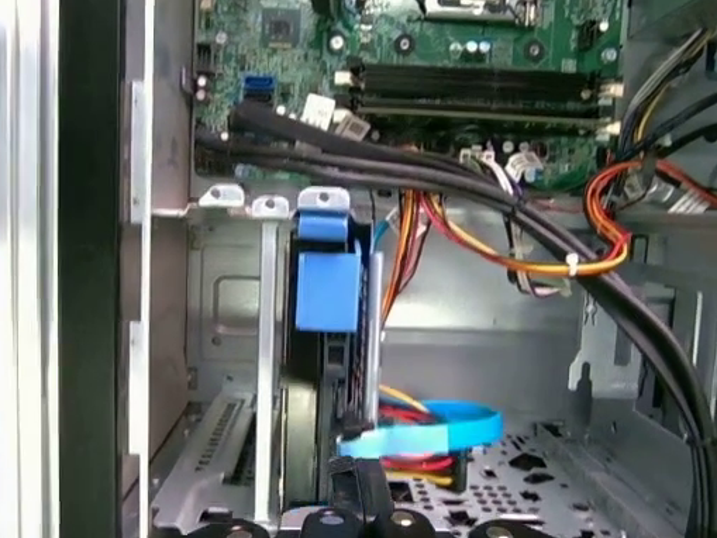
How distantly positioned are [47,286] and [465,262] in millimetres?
262

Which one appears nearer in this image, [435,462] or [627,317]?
[435,462]

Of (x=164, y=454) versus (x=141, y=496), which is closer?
(x=141, y=496)

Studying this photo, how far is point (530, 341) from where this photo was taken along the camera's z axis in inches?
14.06

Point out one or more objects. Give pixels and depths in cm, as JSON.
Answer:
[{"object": "disk", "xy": [326, 290], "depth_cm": 18.8}]

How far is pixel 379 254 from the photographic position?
20.0 centimetres

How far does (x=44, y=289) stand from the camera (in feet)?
1.104

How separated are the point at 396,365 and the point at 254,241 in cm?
11.7

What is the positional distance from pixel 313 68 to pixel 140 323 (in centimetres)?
19.8

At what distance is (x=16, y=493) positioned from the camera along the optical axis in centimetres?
34.7

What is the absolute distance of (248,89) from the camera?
310mm

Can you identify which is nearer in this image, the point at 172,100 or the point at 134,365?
the point at 134,365

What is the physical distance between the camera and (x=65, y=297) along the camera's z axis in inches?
6.55

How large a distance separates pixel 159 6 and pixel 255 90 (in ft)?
0.237

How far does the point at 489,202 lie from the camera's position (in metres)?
0.271

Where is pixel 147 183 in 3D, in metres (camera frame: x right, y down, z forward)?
(-0.067, -0.027, 0.172)

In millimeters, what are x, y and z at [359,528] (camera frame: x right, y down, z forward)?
(0, 52, 112)

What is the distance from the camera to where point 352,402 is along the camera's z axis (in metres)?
0.202
